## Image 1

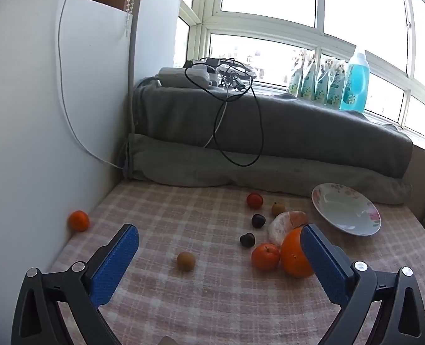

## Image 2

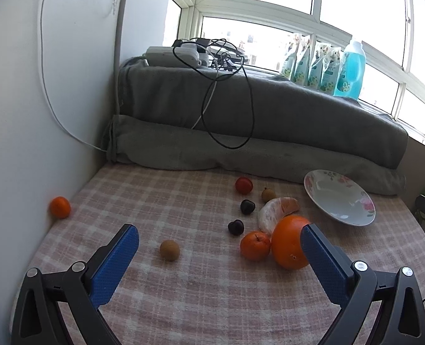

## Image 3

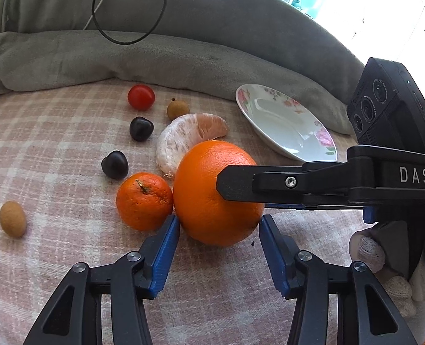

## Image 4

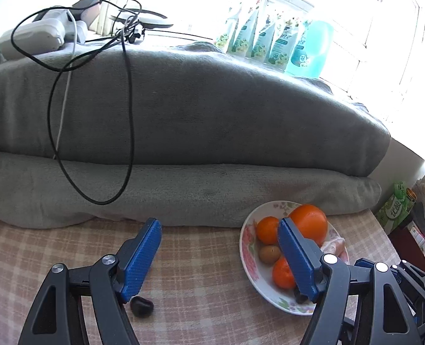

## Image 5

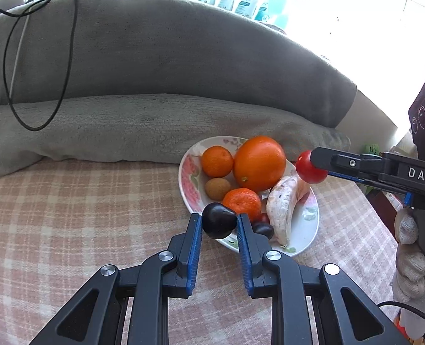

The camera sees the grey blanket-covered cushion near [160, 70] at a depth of 20.1 cm.
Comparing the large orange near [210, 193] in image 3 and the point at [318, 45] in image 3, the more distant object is the point at [318, 45] in image 3.
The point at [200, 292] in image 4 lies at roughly 18.7 cm from the camera.
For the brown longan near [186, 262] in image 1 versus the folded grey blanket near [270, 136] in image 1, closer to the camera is the brown longan.
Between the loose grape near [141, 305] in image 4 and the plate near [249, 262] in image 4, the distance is 12.6 cm.
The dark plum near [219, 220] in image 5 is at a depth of 12.2 cm.
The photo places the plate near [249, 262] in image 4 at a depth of 20.0 cm.
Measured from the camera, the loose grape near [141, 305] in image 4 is 14.6 cm away.
